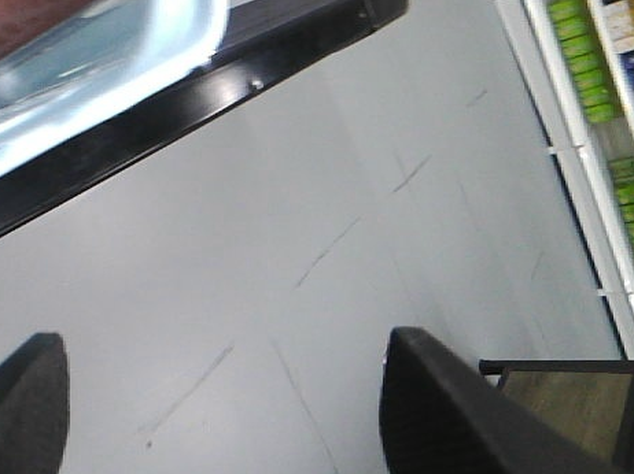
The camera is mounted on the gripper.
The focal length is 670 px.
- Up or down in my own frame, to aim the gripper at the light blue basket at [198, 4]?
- Up
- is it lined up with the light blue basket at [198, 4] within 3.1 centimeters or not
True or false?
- False
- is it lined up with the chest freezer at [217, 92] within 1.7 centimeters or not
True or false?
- False
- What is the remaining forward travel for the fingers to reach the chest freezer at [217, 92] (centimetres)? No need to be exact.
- Approximately 43 centimeters
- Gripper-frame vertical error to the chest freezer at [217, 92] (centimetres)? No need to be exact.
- Down 4 centimeters
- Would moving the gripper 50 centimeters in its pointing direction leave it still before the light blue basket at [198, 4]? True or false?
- False
